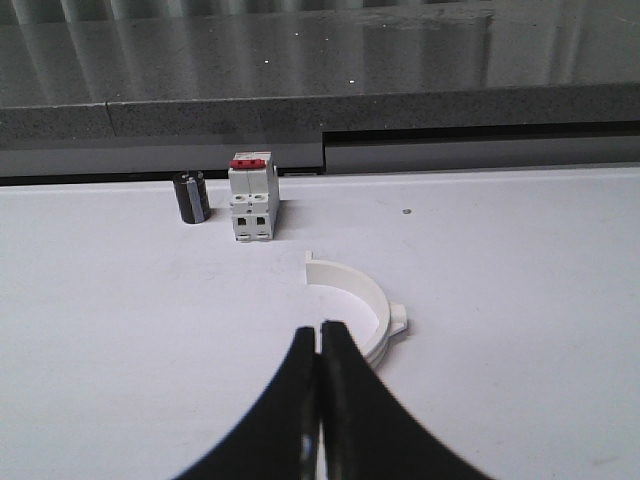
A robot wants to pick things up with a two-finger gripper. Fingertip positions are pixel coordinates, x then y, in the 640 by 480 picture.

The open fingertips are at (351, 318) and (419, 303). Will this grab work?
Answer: Yes

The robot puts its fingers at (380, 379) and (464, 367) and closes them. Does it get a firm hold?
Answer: No

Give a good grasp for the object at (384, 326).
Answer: [[354, 306], [388, 294]]

